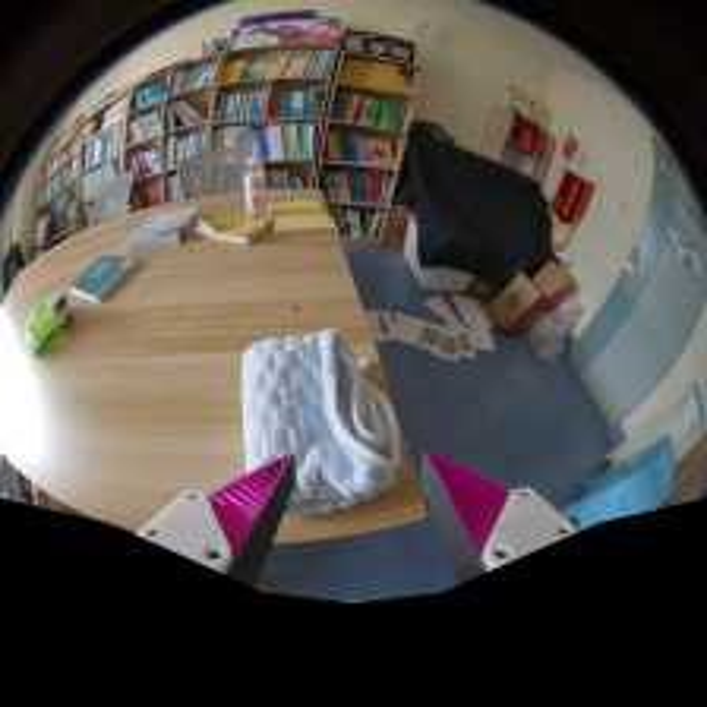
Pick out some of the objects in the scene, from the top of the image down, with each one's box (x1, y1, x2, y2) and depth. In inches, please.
1. black cloth cover: [395, 123, 556, 281]; 62.5 in
2. white bottle: [243, 139, 268, 218]; 25.8 in
3. gray chair: [180, 148, 246, 199]; 46.5 in
4. yellow book: [271, 199, 338, 237]; 30.2 in
5. gray book: [126, 208, 199, 252]; 24.1 in
6. yellow book: [196, 215, 275, 243]; 26.3 in
7. cardboard box: [533, 262, 574, 312]; 59.5 in
8. cardboard box: [489, 275, 543, 335]; 60.0 in
9. light blue towel: [243, 328, 401, 514]; 12.3 in

